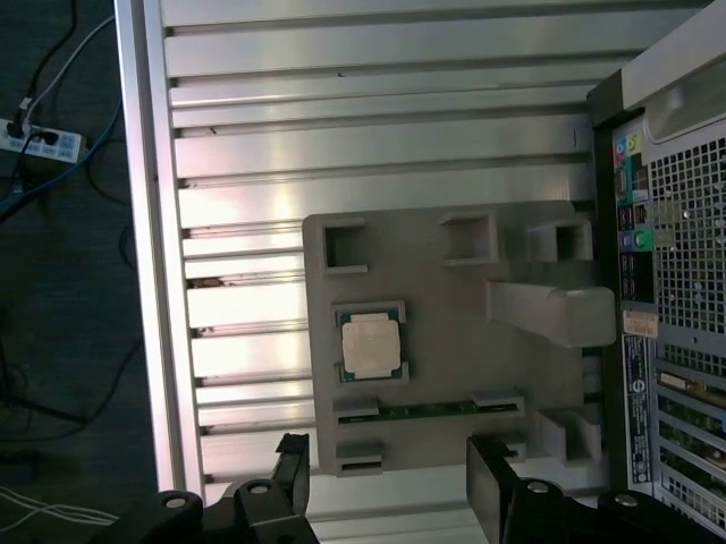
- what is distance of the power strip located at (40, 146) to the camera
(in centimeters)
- 112.0 centimeters
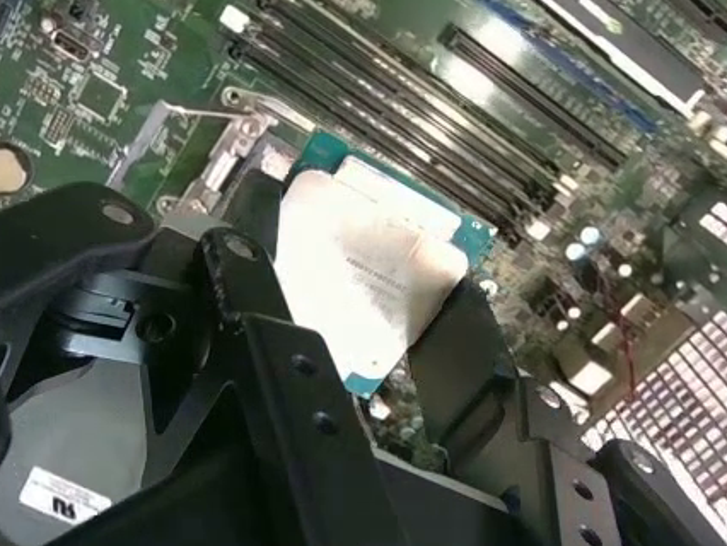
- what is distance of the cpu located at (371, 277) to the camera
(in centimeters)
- 14.5 centimeters
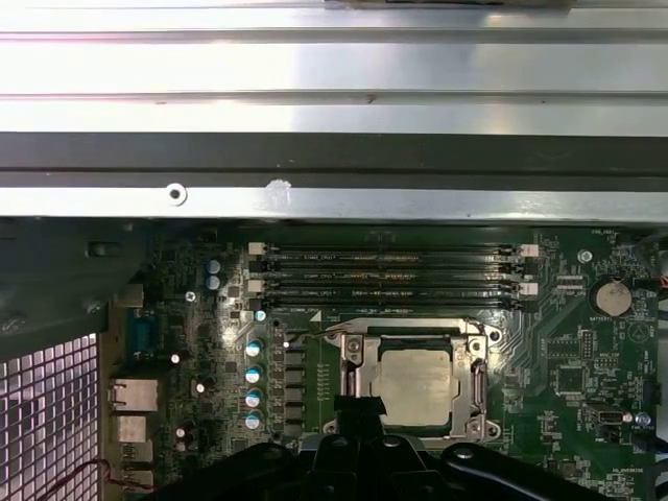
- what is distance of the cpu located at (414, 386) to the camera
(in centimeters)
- 23.5 centimeters
